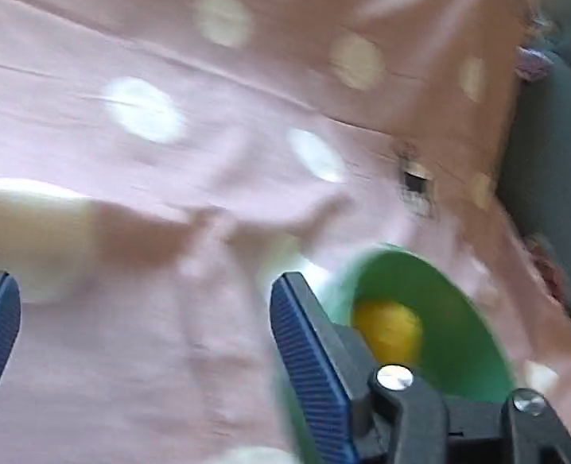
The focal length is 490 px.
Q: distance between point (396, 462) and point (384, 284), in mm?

Roughly 283 millimetres.

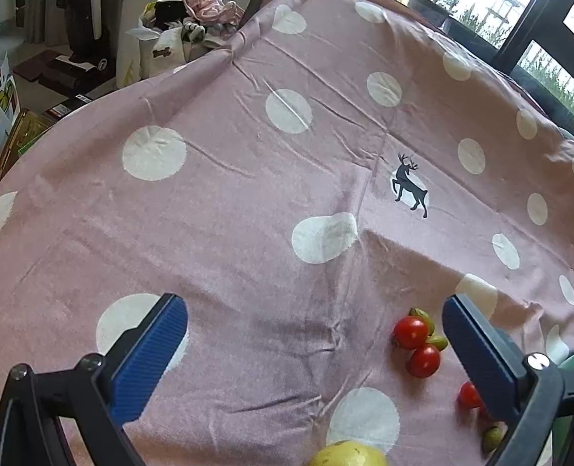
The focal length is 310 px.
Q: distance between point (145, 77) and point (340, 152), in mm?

Roughly 411 millimetres.

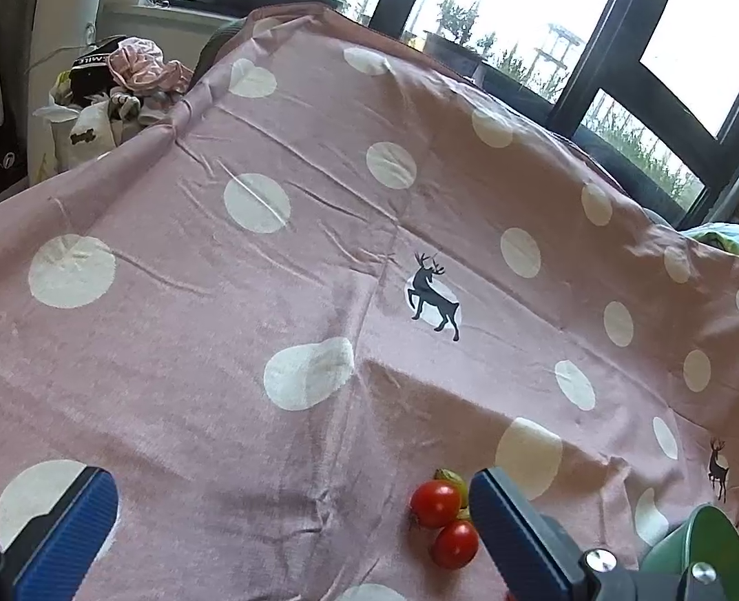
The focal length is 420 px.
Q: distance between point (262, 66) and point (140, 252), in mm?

Roughly 313 millimetres.

